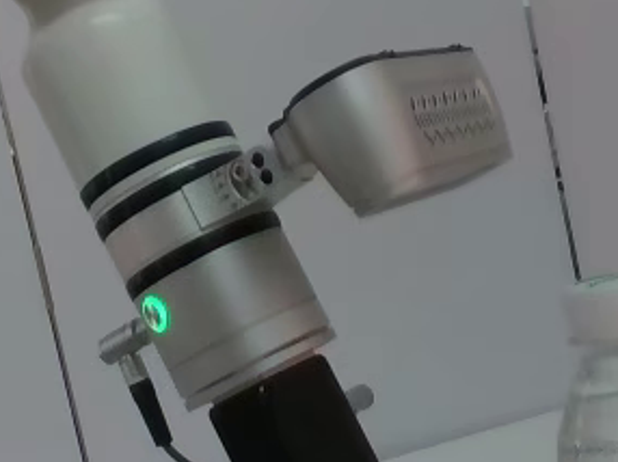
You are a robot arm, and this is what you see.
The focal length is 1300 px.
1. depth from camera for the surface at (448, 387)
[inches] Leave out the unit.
39.0
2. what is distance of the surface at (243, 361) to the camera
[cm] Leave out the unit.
40.4
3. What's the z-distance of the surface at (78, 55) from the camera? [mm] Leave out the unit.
423
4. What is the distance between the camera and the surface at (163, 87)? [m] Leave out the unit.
0.424
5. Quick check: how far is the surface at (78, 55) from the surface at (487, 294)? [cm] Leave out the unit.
62.0
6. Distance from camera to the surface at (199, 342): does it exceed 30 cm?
yes
